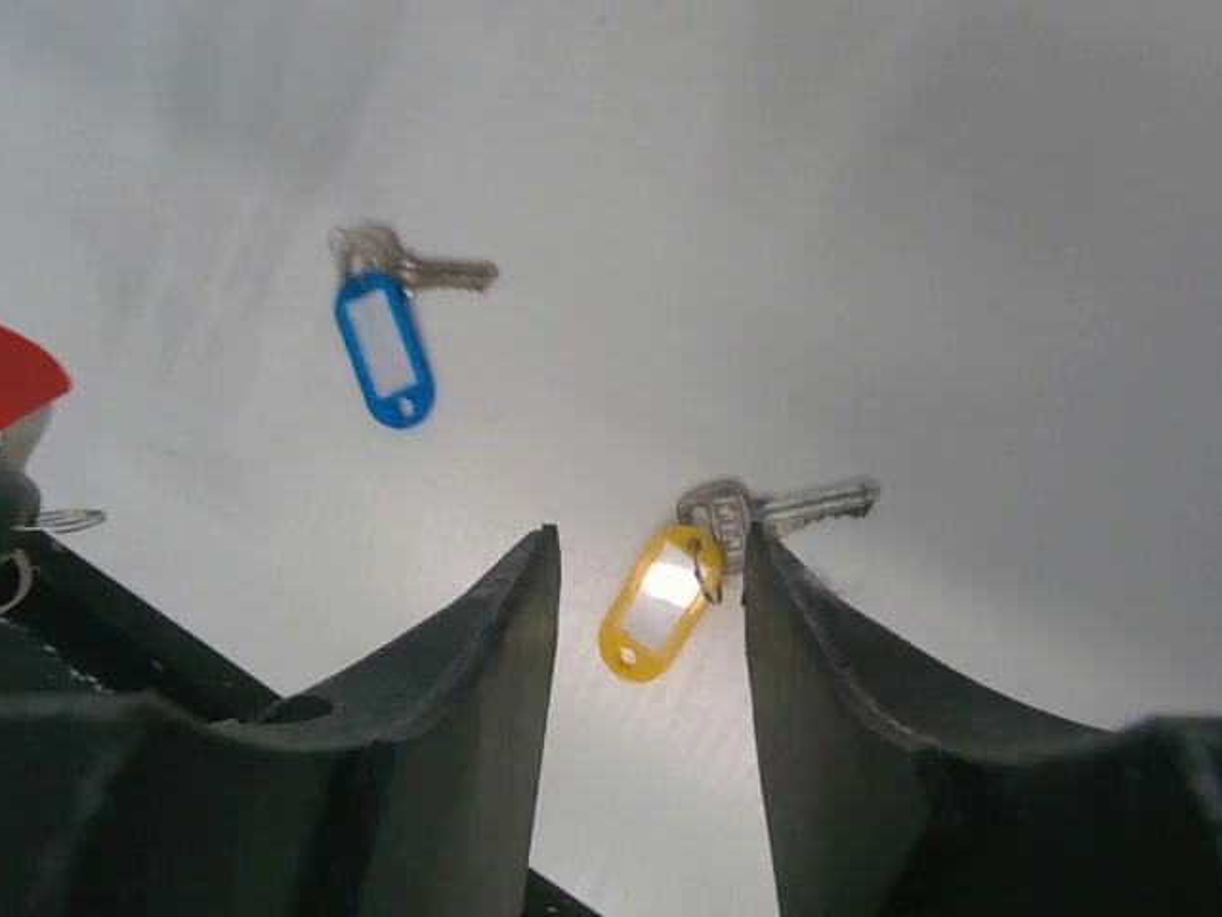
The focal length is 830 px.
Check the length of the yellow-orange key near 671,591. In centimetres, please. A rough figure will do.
Estimated 5 centimeters.
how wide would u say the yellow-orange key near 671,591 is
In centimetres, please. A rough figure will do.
Best guess: 2 centimeters.
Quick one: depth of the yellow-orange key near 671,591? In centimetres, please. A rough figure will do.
Approximately 23 centimeters.
